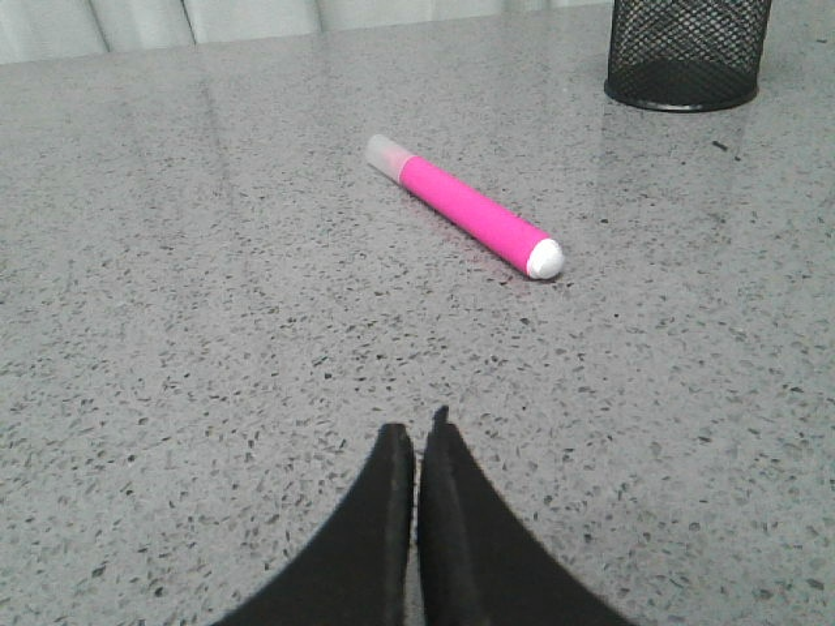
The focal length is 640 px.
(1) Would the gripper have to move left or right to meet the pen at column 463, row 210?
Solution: right
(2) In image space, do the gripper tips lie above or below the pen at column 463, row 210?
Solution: below
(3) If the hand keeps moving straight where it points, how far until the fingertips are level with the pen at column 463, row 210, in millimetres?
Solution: about 154 millimetres
